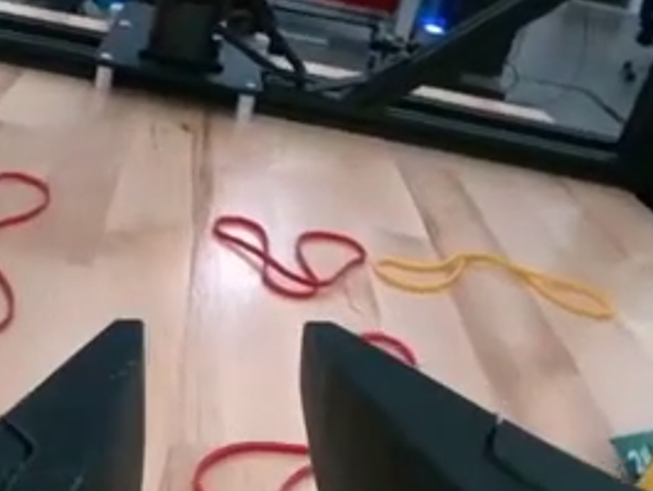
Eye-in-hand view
| more remote of the spot at pixel (x=429, y=60) and the spot at pixel (x=245, y=381) | the spot at pixel (x=429, y=60) |
| estimated depth of the spot at pixel (x=255, y=450) | 283mm |
| which nearer the spot at pixel (x=331, y=405) or the spot at pixel (x=107, y=102) | the spot at pixel (x=331, y=405) |
| the spot at pixel (x=563, y=85) vs the spot at pixel (x=131, y=141) farther | the spot at pixel (x=563, y=85) |
| the spot at pixel (x=563, y=85) to the spot at pixel (x=245, y=381) dist | 3932mm |
| estimated 3D distance, the spot at pixel (x=131, y=141) to the spot at pixel (x=331, y=405) | 430mm |
